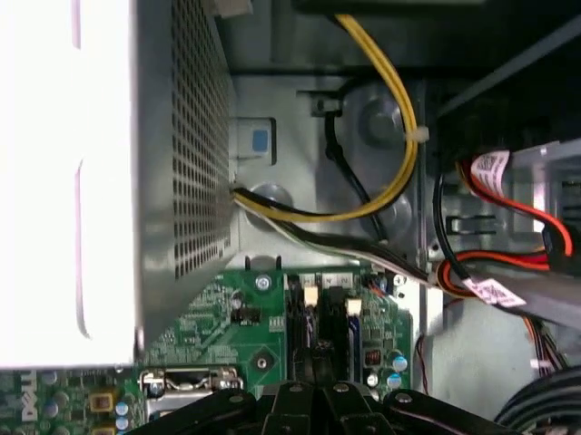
### If I'm looking through this camera, how far away is the spot at pixel (494, 67)? Round it. Answer in a sentence.
Along the camera's viewing axis, the spot at pixel (494, 67) is 18 centimeters out.

### How much is the distance from the spot at pixel (313, 80) to the spot at pixel (60, 384)? Round it. Answer in a sentence.
distance from the spot at pixel (313, 80) to the spot at pixel (60, 384) is roughly 21 centimeters

### Looking at this photo, what's the depth of the spot at pixel (335, 114)? Round it. Answer in a sentence.
Judging by eye, the spot at pixel (335, 114) is 20 centimeters from the camera.

### Estimate the distance between the camera and the spot at pixel (356, 139). Round it. Answer in a sentence.
The spot at pixel (356, 139) appears at a camera distance of 20 centimeters.

### distance from camera to the spot at pixel (258, 283)? Round it. Answer in a sentence.
The spot at pixel (258, 283) is at a depth of 19 centimeters.

### From the camera, how far is the spot at pixel (383, 240)? Round it. Answer in a sentence.
The camera sees the spot at pixel (383, 240) at a depth of 20 centimeters.

